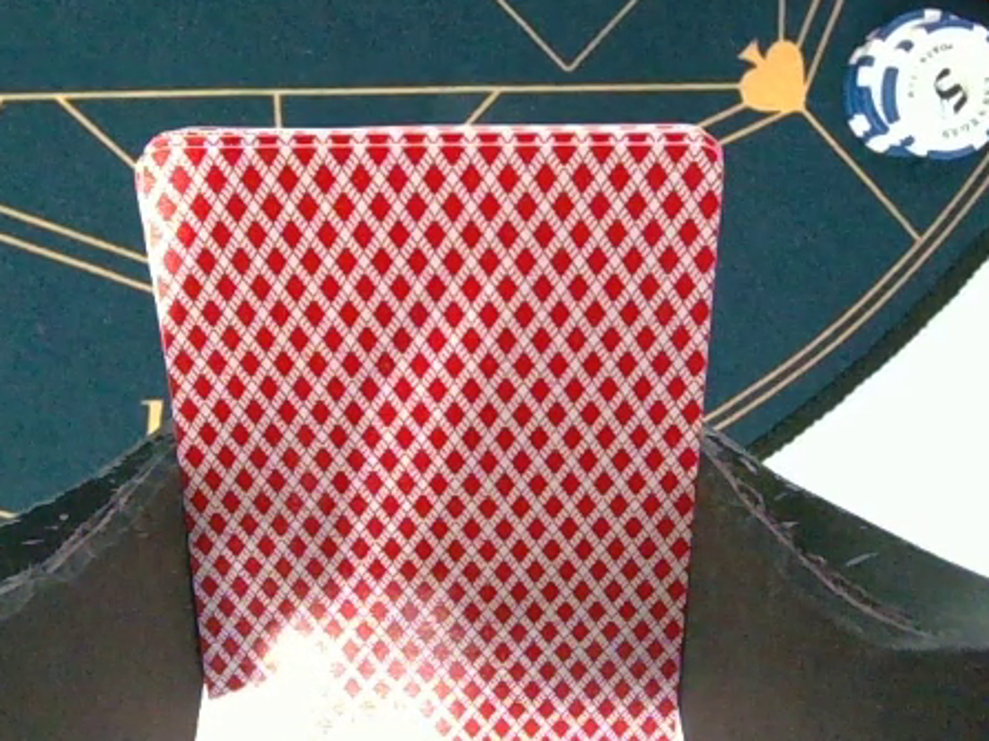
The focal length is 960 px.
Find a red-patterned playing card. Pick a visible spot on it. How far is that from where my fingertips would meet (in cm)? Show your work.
Where the fingertips would meet: at (437, 423), depth ≈ 14.9 cm
Red-patterned playing card: at (436, 284), depth ≈ 10.6 cm
Ahead = object depth - fingertip depth = 10.6 - 14.9 = -4.3 cm
Right of the fingertips ≈ 0.0 cm
Down from the fingertips ≈ -2.1 cm
Straight-line distance = sqrt(ahead^2 + right^2 + down^2) = sqrt((-4.3)^2 + 0.0^2 + (-2.1)^2) = 4.8 cm
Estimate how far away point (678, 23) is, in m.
0.274
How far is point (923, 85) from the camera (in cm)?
27.4
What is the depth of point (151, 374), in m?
0.268
